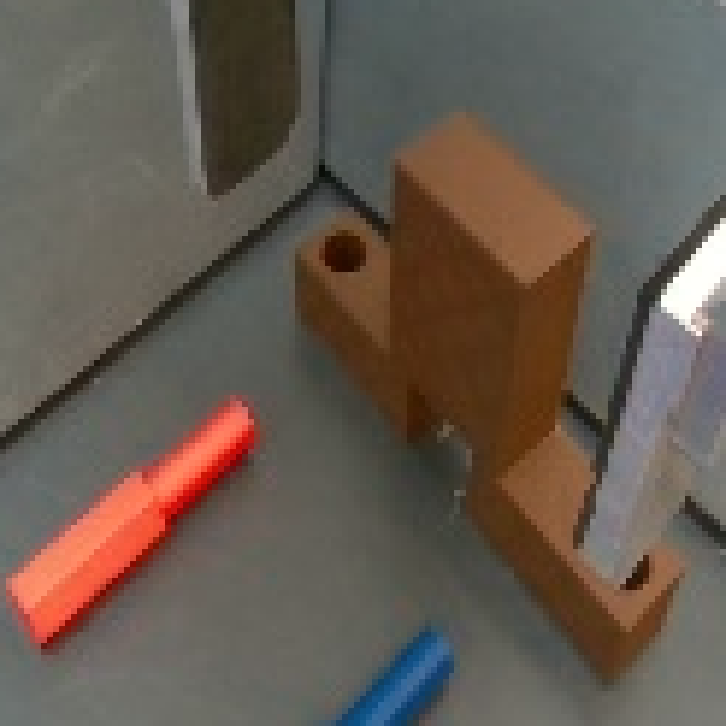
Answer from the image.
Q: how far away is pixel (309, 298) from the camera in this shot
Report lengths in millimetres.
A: 394
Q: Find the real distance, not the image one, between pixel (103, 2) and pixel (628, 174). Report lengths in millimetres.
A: 221
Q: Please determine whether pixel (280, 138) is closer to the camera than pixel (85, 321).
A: Yes.
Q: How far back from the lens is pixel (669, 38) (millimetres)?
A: 372
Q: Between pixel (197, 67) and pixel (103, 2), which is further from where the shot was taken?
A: pixel (103, 2)
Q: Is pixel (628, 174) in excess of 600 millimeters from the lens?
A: No.
